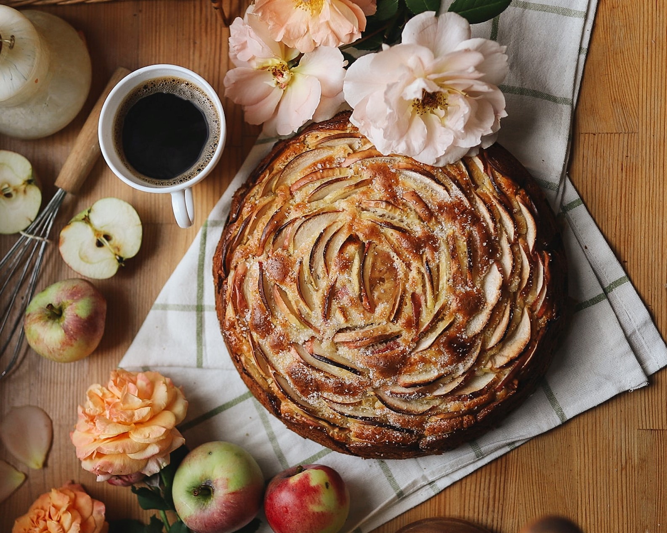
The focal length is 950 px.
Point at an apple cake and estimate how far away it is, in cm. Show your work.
Location: (389, 292)
Opposite edges: (216, 255), (560, 327)
Apparent size = sqrt((560 - 216)^2 + (327 - 255)^2) = 351 px
Actual size: about 23.4 cm
Depth = focal length * actual size / apparent size = 950 * 23.4 / 351 = 63.3 cm
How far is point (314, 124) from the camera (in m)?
0.657
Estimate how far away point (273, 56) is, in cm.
65.0
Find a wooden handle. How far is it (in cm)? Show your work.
Location: (86, 144)
Opposite edges: (66, 189), (119, 67)
Apparent size = sqrt((119 - 66)^2 + (189 - 67)^2) = 133 px
Actual size: about 10.2 cm
Depth = focal length * actual size / apparent size = 950 * 10.2 / 133 = 72.9 cm
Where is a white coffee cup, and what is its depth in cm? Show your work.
Location: (144, 180)
Opposite edges: (136, 70), (192, 222)
Apparent size = sqrt((192 - 136)^2 + (222 - 70)^2) = 162 px
Actual size: about 11.4 cm
Depth = focal length * actual size / apparent size = 950 * 11.4 / 162 = 66.9 cm
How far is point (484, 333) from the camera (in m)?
0.621
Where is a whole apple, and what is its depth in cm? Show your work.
Location: (65, 320)
Opposite edges: (35, 351), (96, 288)
Apparent size = sqrt((96 - 35)^2 + (351 - 288)^2) = 88 px
Actual size: about 6.5 cm
Depth = focal length * actual size / apparent size = 950 * 6.5 / 88 = 70.2 cm
